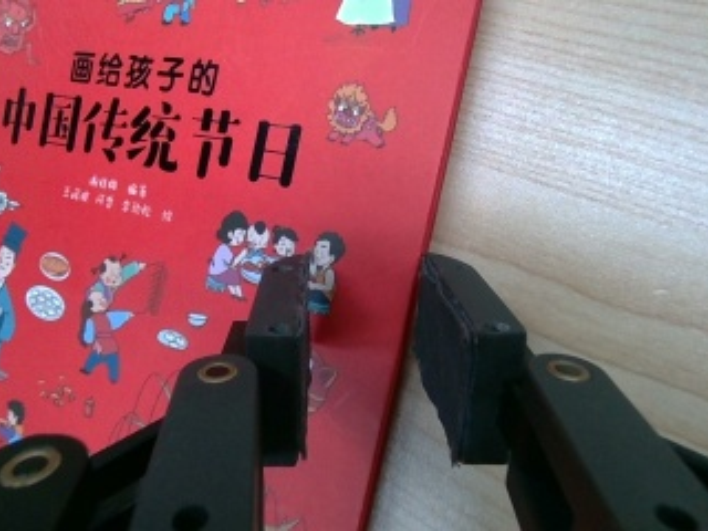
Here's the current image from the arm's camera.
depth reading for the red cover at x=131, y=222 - 123 millimetres
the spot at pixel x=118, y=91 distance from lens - 128 millimetres
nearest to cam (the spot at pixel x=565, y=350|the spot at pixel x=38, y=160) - the spot at pixel x=565, y=350
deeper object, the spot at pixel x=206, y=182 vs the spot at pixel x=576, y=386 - the spot at pixel x=206, y=182
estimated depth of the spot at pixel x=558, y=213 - 106 millimetres
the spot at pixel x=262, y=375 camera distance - 70 millimetres
